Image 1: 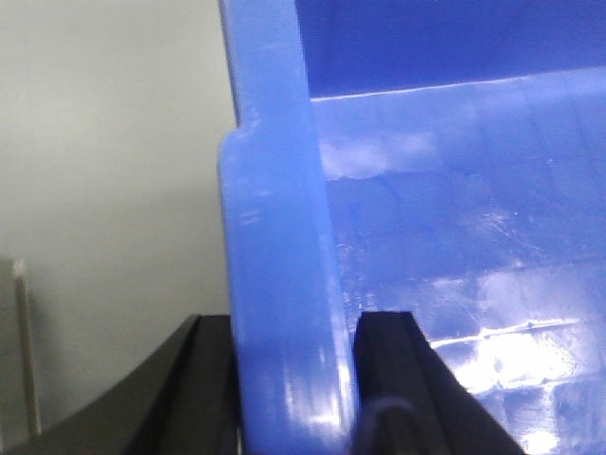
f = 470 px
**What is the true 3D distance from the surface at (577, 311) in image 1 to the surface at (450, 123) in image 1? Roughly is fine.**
13 cm

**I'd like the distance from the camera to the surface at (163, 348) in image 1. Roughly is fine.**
9 cm

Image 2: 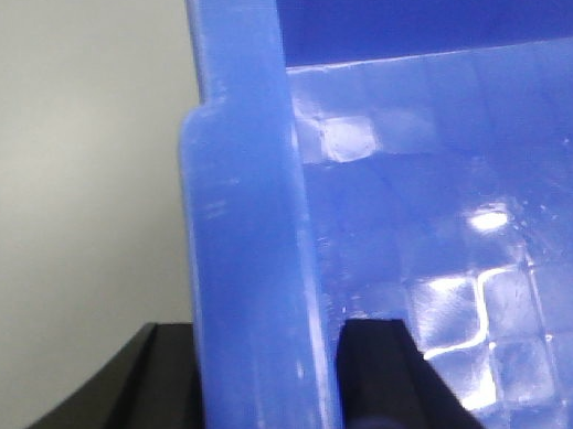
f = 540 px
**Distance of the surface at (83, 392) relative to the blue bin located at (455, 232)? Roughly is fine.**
22 cm

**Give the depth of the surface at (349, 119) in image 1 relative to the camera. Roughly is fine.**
29 cm

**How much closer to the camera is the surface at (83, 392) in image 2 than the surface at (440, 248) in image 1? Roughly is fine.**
18 cm

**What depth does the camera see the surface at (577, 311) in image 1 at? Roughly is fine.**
27 cm

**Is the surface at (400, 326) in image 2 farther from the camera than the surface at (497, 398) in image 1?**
nope

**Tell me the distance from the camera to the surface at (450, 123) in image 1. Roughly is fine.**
29 cm

